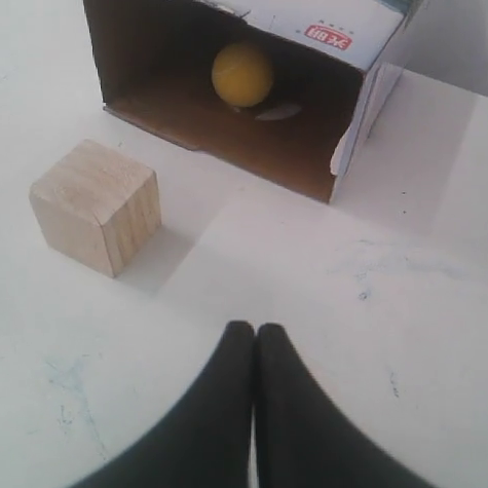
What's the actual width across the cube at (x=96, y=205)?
0.09 m
